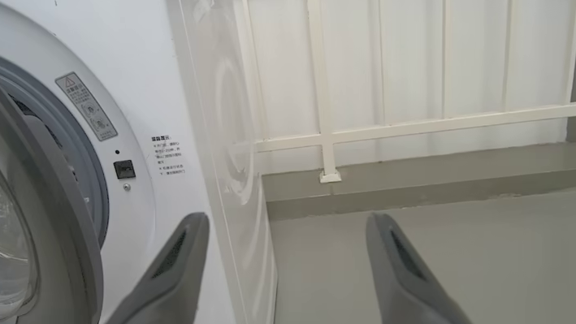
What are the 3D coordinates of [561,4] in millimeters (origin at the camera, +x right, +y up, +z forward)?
(883, 508, 1329)

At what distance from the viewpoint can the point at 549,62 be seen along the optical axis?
1.38 meters

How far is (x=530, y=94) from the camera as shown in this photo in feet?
4.63

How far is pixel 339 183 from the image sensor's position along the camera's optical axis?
1413 millimetres

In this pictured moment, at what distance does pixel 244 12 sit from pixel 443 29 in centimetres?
66.0

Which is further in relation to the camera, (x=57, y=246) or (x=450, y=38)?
(x=450, y=38)

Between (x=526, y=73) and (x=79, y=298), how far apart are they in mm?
1509

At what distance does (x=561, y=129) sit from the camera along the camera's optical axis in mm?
1476

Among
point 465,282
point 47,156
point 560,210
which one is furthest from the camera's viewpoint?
point 560,210

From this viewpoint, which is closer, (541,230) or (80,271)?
(80,271)

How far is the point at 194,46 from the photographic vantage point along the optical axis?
479 mm

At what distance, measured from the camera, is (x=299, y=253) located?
1135 millimetres

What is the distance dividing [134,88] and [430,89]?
121.1 centimetres

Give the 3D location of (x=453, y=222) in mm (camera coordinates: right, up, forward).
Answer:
(498, -185, 1199)

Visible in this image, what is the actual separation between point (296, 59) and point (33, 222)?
117.7cm

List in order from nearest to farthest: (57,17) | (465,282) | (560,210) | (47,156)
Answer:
(47,156), (57,17), (465,282), (560,210)

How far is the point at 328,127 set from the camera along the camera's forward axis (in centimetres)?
138.7

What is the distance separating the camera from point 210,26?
0.57 meters

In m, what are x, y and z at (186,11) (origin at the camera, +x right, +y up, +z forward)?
(-0.116, 0.170, 0.463)

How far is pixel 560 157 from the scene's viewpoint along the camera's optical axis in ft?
4.48

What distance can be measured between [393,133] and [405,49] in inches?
11.28

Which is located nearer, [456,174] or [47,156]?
[47,156]

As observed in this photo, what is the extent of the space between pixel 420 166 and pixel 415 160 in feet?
0.25
